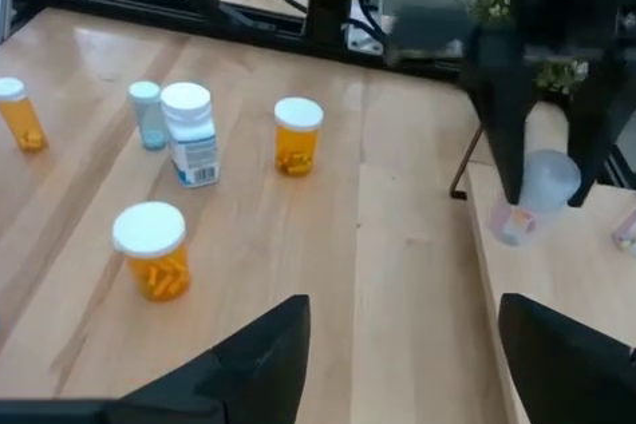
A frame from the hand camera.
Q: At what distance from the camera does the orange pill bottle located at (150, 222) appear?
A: 29.1 centimeters
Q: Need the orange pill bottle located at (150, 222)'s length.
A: 7.3 centimeters
